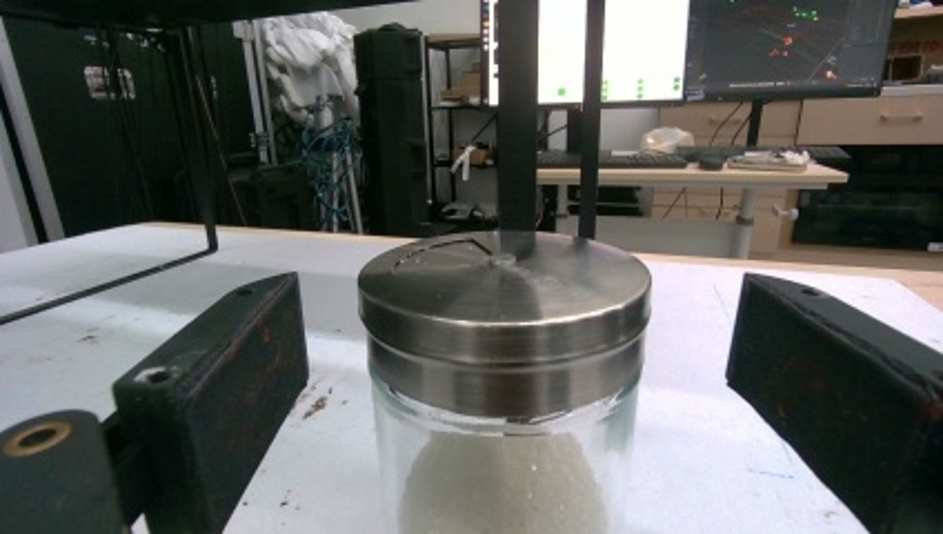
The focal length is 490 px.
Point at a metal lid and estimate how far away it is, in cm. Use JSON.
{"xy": [505, 312], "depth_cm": 6.4}
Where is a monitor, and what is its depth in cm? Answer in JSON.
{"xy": [775, 50], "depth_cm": 131.7}
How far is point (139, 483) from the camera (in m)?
0.055
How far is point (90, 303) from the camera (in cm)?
35.1
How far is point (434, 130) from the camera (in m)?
3.349
